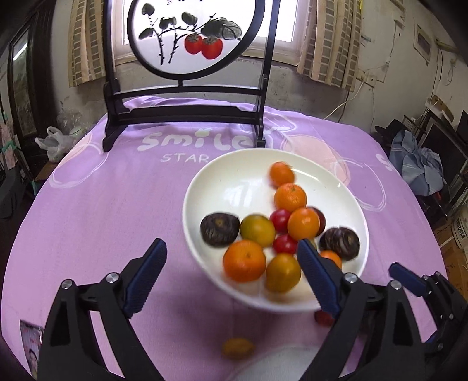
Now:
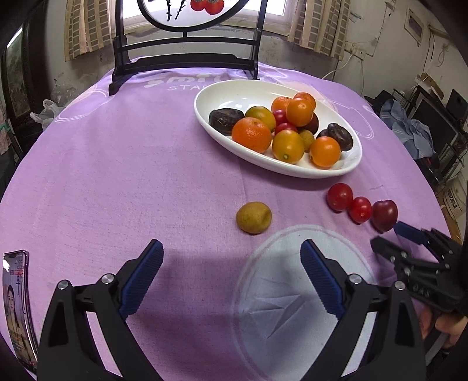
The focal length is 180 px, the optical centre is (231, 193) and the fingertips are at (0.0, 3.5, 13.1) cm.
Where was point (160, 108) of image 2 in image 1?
[150, 194]
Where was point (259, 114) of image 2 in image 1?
[255, 227]
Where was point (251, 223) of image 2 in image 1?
[235, 354]
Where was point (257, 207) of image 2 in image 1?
[242, 344]
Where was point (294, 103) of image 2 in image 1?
[297, 217]
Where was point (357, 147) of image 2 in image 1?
[364, 247]
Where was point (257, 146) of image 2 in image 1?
[249, 278]
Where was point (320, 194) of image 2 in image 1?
[311, 311]
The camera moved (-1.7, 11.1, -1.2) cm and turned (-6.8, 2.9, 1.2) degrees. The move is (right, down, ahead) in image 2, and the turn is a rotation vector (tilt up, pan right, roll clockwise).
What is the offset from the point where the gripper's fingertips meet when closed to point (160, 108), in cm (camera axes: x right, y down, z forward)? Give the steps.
In image 1: (150, 194)
Lens distortion: too large to triangulate
Depth ~ 25.4 cm
Right of the camera ~ -11.6 cm
Down from the camera ~ -13.7 cm
From the fingertips = (right, down, depth) - fingertips = (-11.6, -13.7, 25.4) - (0.0, 3.5, 13.1) = (-11.6, -17.2, 12.3) cm
Is that point where the fingertips would close? no
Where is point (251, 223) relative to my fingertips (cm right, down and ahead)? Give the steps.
In image 1: (235, 354)
Lens distortion: too large to triangulate
Depth ~ 14.0 cm
Right of the camera = (x - centre x) * depth / focal length = (251 - 231) * 14.0 / 180 = 1.6 cm
Down from the camera = (y - centre y) * depth / focal length = (223 - 193) * 14.0 / 180 = 2.3 cm
From the fingertips = (right, down, depth) - fingertips = (1.6, 2.3, 14.0) - (0.0, 3.5, 13.1) = (1.6, -1.2, 0.9) cm
Is that point where the fingertips would close? maybe
